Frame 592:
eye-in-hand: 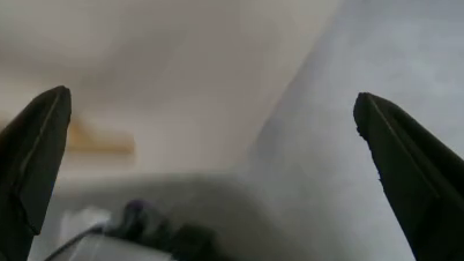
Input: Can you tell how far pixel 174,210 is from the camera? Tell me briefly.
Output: About 728mm.
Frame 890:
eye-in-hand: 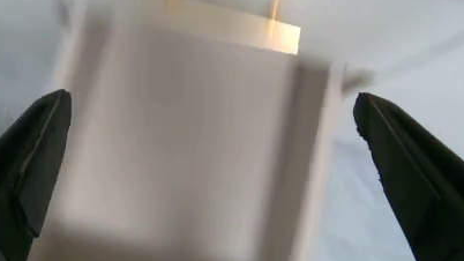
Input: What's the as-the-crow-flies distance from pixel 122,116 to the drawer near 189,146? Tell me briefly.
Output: Close to 115mm.
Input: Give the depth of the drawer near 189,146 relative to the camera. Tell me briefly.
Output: 587mm or so.
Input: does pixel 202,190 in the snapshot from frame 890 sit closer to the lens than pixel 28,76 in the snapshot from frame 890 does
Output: yes
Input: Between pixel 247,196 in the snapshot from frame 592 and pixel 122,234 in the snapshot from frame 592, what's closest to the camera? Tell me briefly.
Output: That's pixel 122,234 in the snapshot from frame 592.
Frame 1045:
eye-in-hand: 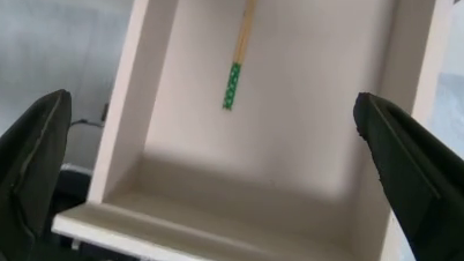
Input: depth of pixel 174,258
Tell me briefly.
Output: Somewhere near 394mm.
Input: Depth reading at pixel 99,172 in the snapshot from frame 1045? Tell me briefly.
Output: It's roughly 432mm from the lens.
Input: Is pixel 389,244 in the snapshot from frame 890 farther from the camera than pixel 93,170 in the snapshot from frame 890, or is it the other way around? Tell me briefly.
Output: I'd go with pixel 389,244 in the snapshot from frame 890.
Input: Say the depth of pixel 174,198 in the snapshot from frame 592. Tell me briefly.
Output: It's about 728mm away.
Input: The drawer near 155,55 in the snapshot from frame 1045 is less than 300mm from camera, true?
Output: no
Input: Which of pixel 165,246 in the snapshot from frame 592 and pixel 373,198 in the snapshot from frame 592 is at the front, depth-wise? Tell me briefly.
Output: Pixel 165,246 in the snapshot from frame 592, I think.
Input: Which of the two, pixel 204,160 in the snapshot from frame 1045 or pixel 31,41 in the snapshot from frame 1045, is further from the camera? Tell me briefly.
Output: I think pixel 31,41 in the snapshot from frame 1045.
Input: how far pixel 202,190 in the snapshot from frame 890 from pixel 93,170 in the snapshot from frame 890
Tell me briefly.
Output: That's roughly 169mm.
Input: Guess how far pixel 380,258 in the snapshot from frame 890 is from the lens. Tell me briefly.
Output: I'd estimate 935mm.
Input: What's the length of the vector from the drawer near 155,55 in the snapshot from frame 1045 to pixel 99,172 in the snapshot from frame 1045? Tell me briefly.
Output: It comes to 181mm.
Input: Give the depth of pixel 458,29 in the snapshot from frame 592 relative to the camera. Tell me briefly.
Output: 635mm or so.
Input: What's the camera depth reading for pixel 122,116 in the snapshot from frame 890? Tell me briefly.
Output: Estimated at 576mm.
